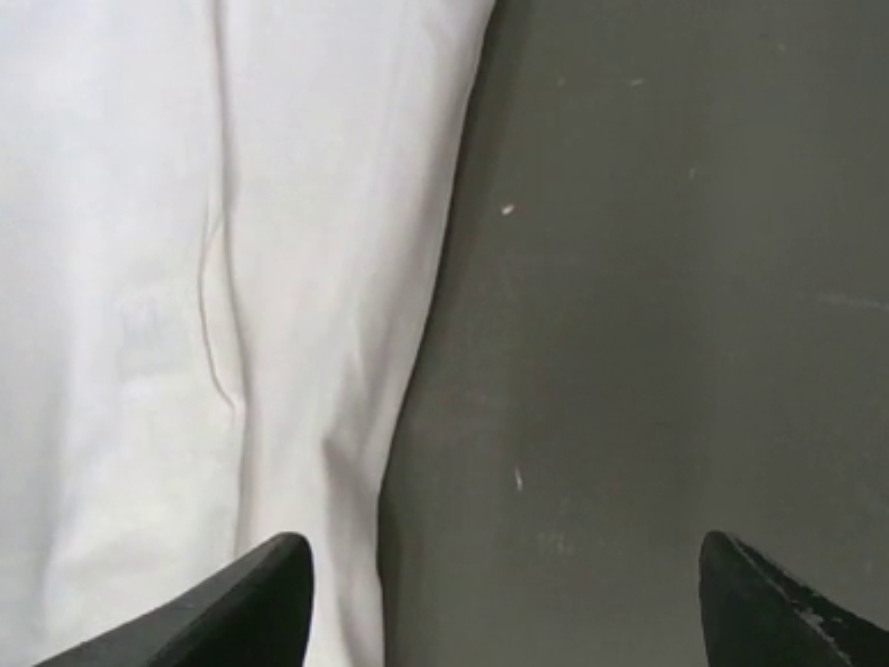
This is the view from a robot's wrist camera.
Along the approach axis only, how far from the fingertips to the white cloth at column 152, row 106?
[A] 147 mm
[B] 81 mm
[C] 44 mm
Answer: A
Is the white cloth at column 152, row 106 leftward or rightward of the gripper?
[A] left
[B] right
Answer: A
